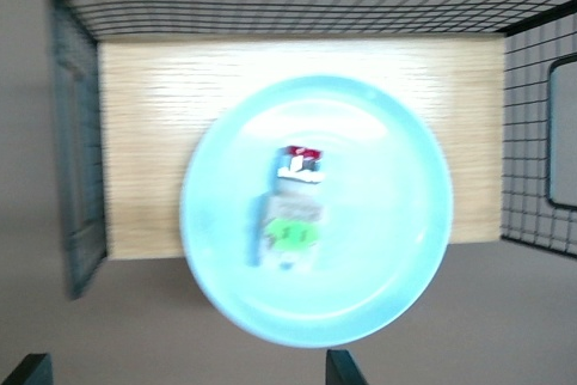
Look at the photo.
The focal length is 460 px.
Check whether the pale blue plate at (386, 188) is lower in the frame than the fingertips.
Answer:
No.
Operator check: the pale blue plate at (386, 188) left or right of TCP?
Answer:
To bring the tool in line with the pale blue plate at (386, 188), nudge it right.
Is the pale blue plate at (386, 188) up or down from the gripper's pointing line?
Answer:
In the tool frame, the vertical direction toward the pale blue plate at (386, 188) is up.
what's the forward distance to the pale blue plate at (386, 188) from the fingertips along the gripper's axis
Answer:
Measured along the approach axis, the fingertips are short of the pale blue plate at (386, 188) by 7 in.
